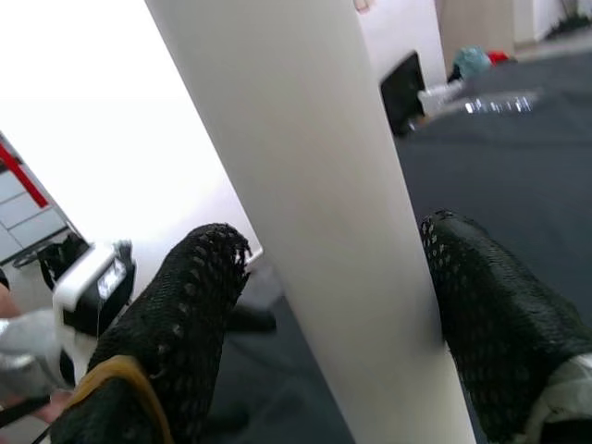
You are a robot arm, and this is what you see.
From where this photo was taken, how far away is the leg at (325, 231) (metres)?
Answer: 0.067 metres
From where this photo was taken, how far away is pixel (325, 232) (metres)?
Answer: 0.068 metres
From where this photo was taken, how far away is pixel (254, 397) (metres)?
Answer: 0.282 metres
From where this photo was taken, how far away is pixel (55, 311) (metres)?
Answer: 0.202 metres
